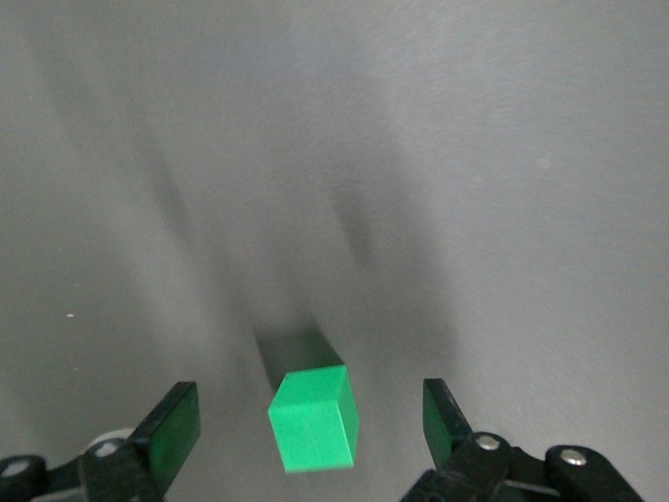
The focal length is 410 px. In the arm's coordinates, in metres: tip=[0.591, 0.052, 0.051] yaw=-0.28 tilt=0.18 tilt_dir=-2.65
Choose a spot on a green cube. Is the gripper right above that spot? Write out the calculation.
Green cube: pixel (312, 413)
Going straight down, the gripper lands at: (331, 349)
Error right in the image ≈ -0.005 m
Error up in the image ≈ -0.016 m
Image right, in the arm's axes = (cos(yaw), sin(yaw)) = (cos(-0.28), sin(-0.28)) = (0.961, -0.276)
Image up, in the arm's axes = (-sin(yaw), cos(yaw)) = (0.276, 0.961)
Move = error right * image right + error up * image up = -0.005 * (0.961, -0.276) + (-0.016) * (0.276, 0.961) = (-0.009, -0.014) m
Target = tip + move = (0.591, 0.052) + (-0.009, -0.014) = (0.582, 0.038) m
Length of the move = sqrt((-0.009)^2 + (-0.014)^2) = 0.017 m
Lined up (within 0.02 m)? 0.017 < 0.02, so yes
